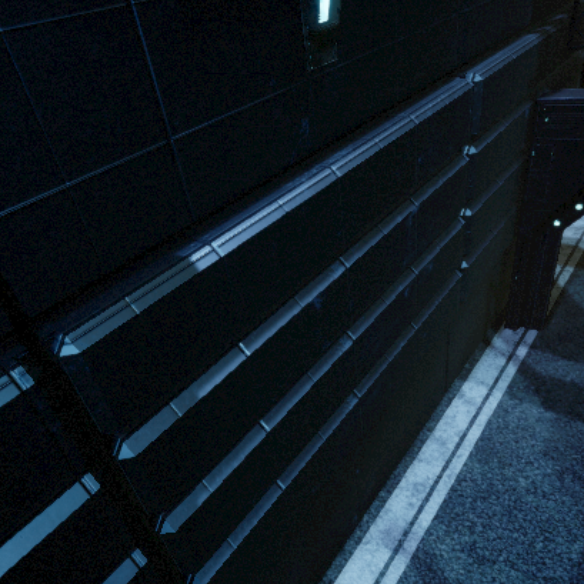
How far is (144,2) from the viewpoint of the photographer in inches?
99.9

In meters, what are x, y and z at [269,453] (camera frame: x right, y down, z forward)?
(-0.24, 1.55, 4.34)

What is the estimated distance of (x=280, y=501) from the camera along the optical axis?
4.76 meters

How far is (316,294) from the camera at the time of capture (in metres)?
4.31

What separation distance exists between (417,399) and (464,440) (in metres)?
1.33

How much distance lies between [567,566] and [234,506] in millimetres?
5341

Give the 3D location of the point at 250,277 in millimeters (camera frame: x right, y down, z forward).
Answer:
(-334, -105, 3508)

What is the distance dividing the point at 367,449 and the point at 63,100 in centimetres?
610

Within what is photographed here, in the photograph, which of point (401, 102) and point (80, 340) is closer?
point (80, 340)

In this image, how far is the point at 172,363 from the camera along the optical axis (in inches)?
121

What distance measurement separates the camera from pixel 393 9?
4.52 metres

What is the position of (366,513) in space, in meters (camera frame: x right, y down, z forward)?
(1.18, 3.65, 7.58)

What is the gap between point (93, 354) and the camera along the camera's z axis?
101 inches

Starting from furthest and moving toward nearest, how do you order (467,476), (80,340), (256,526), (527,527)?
1. (467,476)
2. (527,527)
3. (256,526)
4. (80,340)

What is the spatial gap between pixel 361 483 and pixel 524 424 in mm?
3554

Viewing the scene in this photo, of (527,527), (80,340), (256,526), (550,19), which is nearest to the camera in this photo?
(80,340)

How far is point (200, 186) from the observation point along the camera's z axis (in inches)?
125

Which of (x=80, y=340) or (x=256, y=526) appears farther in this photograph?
(x=256, y=526)

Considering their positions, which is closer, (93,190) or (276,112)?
(93,190)

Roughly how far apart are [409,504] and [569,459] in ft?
9.16

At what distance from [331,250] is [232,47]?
1928 mm

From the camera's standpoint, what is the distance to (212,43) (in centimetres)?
296

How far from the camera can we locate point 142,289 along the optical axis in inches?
111
